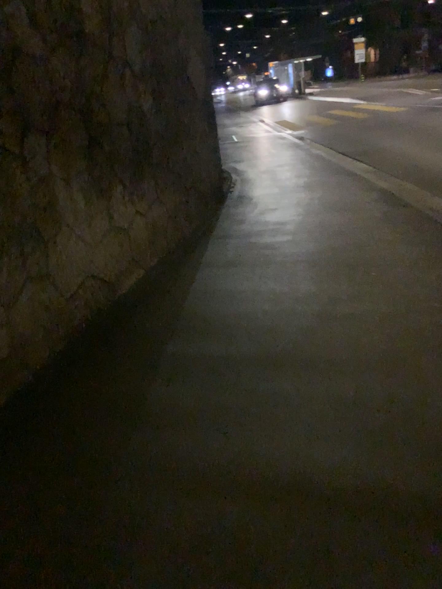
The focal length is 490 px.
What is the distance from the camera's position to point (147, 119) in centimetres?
437

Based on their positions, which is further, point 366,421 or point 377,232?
point 377,232

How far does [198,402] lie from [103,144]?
2176 mm

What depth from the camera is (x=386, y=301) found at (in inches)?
130

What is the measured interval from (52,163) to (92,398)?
149cm

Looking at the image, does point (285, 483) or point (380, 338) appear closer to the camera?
point (285, 483)

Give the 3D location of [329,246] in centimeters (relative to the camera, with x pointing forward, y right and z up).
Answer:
(439, 99, 38)

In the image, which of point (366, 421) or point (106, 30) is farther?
point (106, 30)

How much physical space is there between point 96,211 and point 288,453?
2277 mm

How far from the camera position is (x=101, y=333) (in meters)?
3.26

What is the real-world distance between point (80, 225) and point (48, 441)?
1.57 meters

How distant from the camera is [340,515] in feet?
5.67

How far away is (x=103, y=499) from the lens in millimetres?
1906

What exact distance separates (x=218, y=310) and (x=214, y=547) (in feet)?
6.20

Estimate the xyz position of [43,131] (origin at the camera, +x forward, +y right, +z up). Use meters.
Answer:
(2.95, -1.07, 0.95)

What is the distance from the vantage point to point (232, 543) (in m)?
1.67

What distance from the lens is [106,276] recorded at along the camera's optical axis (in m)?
3.67

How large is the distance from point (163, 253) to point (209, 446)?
2.76 metres

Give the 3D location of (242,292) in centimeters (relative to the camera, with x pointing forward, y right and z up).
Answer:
(367, 16, -3)

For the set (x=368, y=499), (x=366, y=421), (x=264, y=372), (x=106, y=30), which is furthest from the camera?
(x=106, y=30)

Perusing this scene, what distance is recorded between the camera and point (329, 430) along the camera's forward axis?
7.06 feet

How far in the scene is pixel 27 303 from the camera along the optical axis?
2.81m

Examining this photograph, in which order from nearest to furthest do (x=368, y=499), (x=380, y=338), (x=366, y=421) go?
(x=368, y=499), (x=366, y=421), (x=380, y=338)
